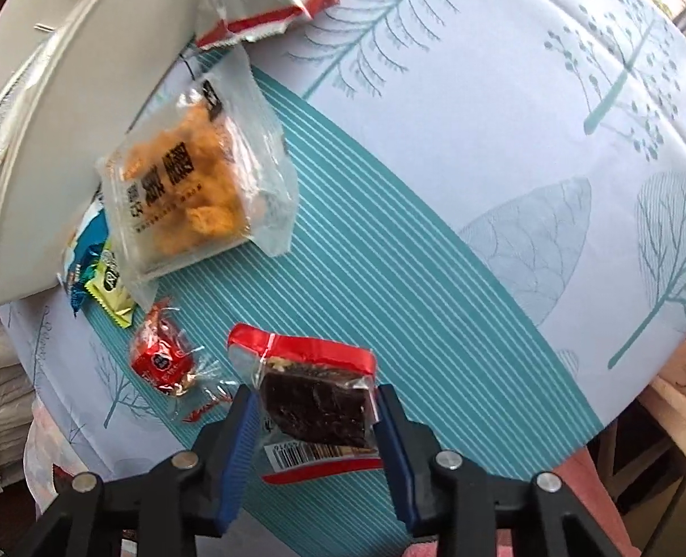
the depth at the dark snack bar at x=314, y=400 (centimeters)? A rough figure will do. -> 11 cm
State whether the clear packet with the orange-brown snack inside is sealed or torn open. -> It looks sealed
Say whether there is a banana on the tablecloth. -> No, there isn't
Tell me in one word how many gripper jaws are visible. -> Two
